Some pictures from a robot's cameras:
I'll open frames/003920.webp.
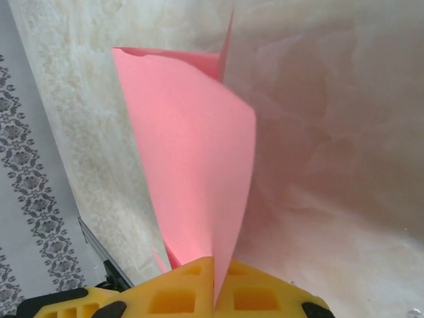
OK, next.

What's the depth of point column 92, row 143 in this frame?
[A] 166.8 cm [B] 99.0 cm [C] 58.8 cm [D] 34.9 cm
[D]
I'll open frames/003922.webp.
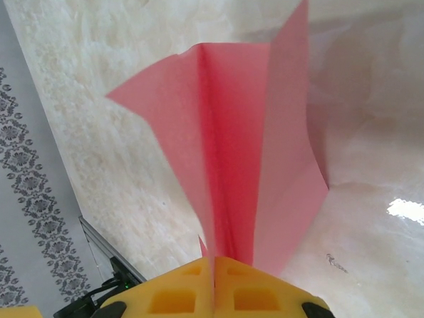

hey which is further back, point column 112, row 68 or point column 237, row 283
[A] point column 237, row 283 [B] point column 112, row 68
[B]
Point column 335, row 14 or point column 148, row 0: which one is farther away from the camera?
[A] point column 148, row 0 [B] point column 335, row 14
[A]
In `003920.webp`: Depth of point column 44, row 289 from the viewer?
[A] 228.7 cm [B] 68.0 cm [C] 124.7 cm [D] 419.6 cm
[B]
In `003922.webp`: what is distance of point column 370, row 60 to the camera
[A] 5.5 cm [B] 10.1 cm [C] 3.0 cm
[B]
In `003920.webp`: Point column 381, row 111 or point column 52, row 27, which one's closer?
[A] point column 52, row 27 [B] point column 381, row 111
[B]
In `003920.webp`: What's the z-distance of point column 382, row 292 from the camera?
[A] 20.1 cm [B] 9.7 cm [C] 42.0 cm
[B]
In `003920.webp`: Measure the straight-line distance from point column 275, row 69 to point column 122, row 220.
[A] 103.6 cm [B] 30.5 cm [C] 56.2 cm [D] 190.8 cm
[B]
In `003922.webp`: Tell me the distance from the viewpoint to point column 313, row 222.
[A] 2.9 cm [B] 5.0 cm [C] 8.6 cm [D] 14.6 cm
[D]
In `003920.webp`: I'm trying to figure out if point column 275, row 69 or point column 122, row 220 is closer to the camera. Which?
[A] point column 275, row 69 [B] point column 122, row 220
[A]
